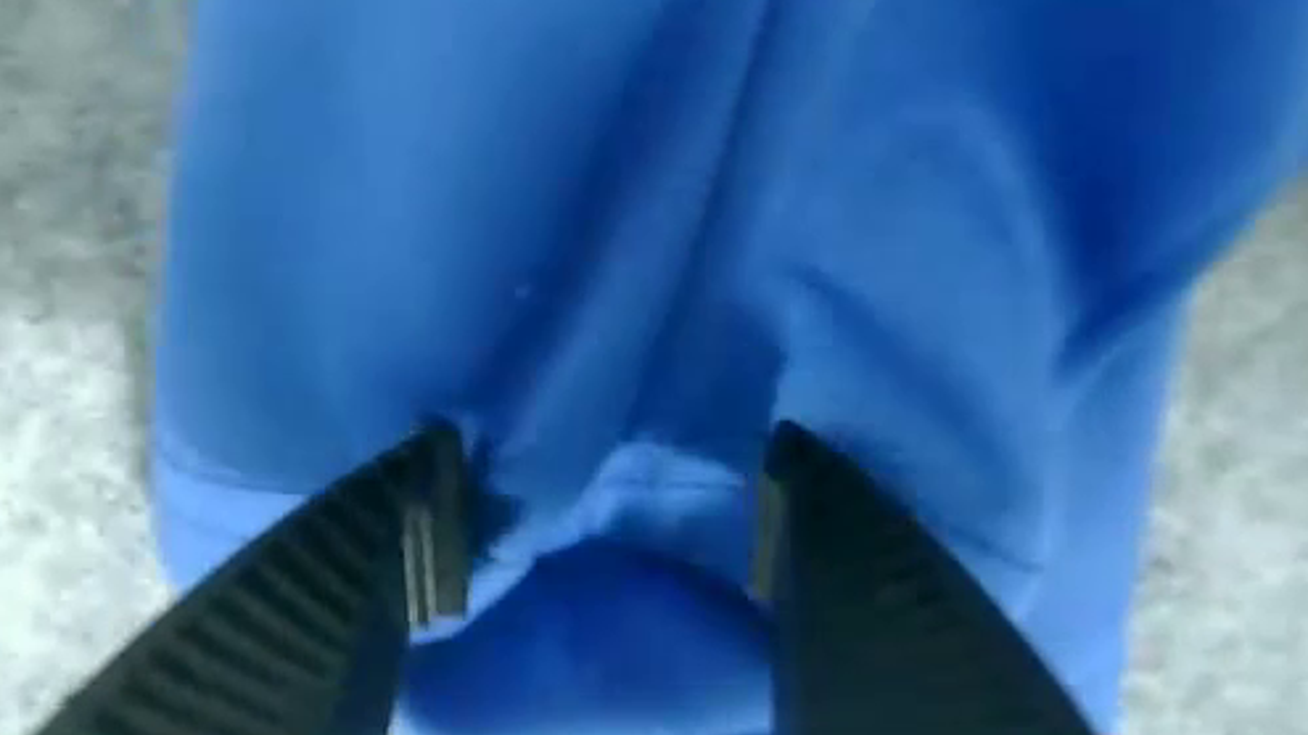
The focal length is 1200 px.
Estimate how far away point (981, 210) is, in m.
0.131
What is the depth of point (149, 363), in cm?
14.8
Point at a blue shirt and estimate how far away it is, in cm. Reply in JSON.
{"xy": [669, 104], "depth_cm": 12.9}
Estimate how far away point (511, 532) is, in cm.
13.9
